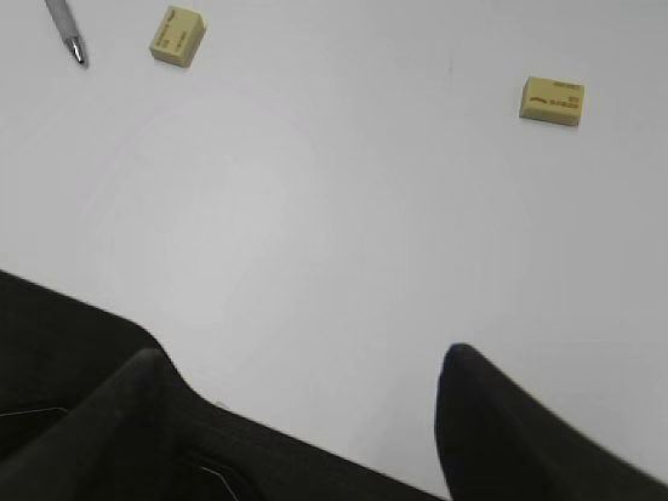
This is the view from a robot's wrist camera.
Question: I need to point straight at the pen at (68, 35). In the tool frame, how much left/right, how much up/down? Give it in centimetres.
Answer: 13.8 cm to the left, then 5.1 cm up

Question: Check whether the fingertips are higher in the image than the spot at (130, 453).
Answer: yes

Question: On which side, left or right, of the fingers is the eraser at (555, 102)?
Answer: right

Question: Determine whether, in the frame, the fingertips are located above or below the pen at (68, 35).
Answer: below

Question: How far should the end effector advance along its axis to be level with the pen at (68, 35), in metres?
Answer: 0.294 m

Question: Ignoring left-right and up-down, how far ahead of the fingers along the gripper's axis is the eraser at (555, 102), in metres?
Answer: 0.243 m

